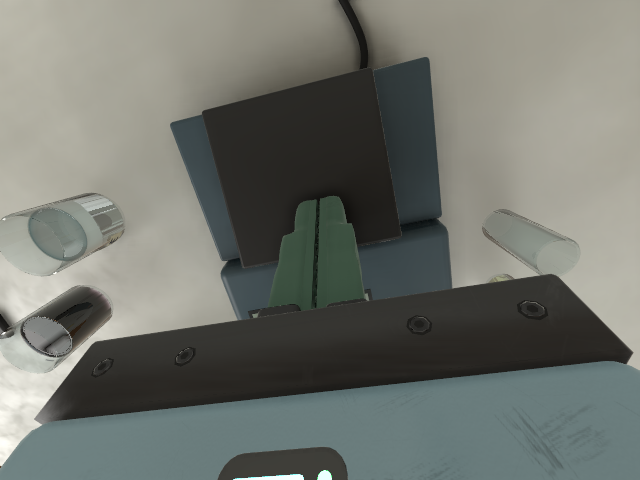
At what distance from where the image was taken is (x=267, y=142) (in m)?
0.152

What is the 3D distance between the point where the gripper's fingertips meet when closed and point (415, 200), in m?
0.098

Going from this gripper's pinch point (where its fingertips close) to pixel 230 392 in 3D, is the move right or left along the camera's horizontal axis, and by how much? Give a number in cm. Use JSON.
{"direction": "left", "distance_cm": 1.8}

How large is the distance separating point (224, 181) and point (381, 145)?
8.4cm

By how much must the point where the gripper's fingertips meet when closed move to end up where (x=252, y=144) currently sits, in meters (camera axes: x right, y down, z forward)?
(-0.036, -0.037, 0.000)

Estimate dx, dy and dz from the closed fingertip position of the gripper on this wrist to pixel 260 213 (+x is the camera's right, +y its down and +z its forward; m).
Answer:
(-0.033, -0.002, 0.006)

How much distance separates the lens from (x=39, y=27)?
236 millimetres

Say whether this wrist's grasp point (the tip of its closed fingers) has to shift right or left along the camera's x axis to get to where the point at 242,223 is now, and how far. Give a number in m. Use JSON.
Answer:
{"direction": "left", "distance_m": 0.044}

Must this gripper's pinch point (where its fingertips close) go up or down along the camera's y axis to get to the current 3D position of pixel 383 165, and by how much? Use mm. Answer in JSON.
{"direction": "up", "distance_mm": 25}

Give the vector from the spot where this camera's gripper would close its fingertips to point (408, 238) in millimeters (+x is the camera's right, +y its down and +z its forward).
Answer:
(63, 12, 63)

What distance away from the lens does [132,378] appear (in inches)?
2.48

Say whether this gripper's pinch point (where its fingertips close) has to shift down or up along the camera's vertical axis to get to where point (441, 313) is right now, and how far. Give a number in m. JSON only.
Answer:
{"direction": "down", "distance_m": 0.027}

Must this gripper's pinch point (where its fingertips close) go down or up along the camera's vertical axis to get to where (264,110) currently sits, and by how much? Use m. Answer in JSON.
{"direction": "up", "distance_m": 0.053}

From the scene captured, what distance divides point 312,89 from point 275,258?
8.9 cm

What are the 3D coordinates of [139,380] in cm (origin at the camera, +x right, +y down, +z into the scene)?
(-3.8, 3.0, 6.2)

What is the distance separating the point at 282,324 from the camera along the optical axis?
66 millimetres

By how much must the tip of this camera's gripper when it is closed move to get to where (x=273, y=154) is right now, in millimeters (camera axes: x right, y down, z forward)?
(-26, -32, 1)

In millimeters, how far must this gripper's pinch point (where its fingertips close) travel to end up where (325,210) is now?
18

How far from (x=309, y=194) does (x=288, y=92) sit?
5.1cm

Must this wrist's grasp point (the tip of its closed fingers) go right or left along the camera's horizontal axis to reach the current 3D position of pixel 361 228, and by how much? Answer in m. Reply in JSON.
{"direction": "right", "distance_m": 0.021}
